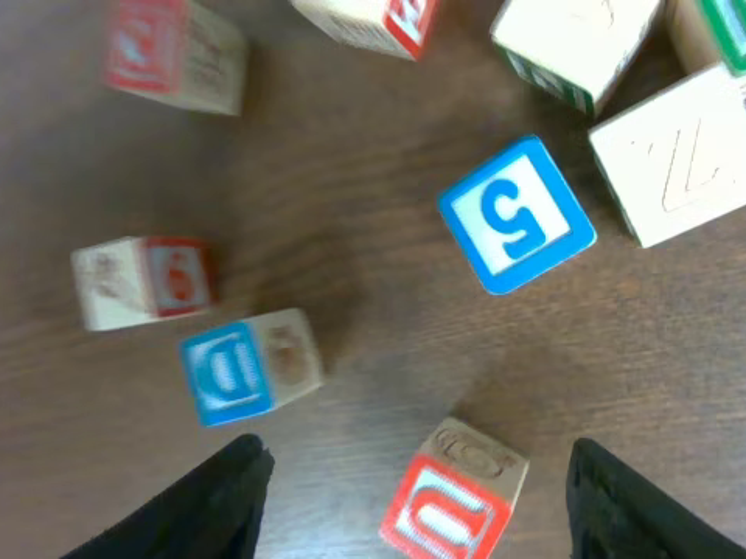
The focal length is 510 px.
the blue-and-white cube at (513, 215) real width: 0.030 meters
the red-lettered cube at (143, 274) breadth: 0.029 meters
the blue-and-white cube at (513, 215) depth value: 0.125 meters
